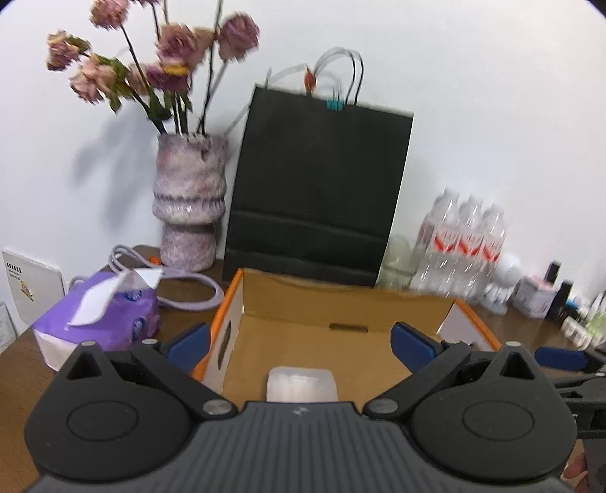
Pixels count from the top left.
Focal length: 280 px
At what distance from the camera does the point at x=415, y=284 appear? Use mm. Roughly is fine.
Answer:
Roughly 539mm
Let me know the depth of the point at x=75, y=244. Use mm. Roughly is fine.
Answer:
Roughly 587mm
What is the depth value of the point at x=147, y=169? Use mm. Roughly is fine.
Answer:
Roughly 523mm
